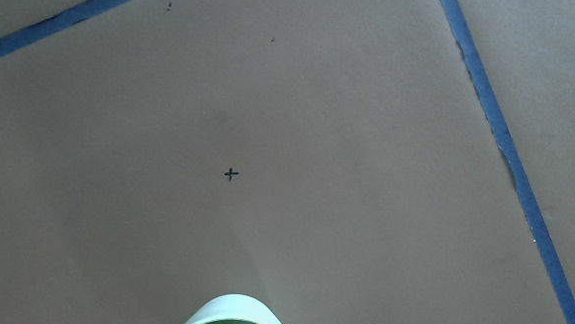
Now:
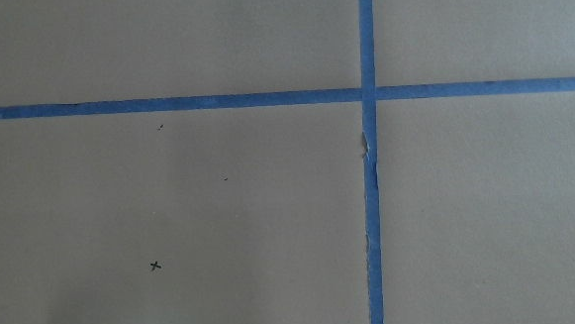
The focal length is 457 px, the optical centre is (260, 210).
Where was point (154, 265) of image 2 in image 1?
[230, 173]
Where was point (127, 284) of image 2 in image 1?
[207, 209]
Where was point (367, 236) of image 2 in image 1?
[457, 42]
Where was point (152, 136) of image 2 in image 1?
[164, 21]
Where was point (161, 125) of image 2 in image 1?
[169, 3]
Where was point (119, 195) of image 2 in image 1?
[153, 108]
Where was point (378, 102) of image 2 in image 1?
out of view
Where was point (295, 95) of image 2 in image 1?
out of view
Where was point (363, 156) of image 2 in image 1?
out of view
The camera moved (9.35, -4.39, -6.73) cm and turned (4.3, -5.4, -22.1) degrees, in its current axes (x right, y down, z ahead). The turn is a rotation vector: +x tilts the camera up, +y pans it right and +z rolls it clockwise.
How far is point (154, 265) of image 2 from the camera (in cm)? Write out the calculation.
In image 1: (230, 173)
Lens distortion: small
Corrected for the turn = (230, 173) rotated by (-4.3, 5.4, 22.1) degrees = (282, 206)
Disparity in x = 282 - 154 = 128 px
Pixels from centre = 282 - 260 = 22 px
Depth = (focal length * move right - pixels from centre * move ahead) / disparity = (457 * 9.35 - 22 * (-6.73)) / 128 = (4272.95 - (-148.06)) / 128 = 4421.01 / 128 = 34.5 cm
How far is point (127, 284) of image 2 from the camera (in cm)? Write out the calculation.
In image 1: (207, 209)
Lens distortion: small
Corrected for the turn = (207, 209) rotated by (-4.3, 5.4, 22.1) degrees = (247, 231)
Disparity in x = 247 - 127 = 120 px
Pixels from centre = 247 - 260 = -13 px
Depth = (focal length * move right - pixels from centre * move ahead) / disparity = (457 * 9.35 - (-13) * (-6.73)) / 120 = (4272.95 - 87.49) / 120 = 4185.46 / 120 = 34.9 cm
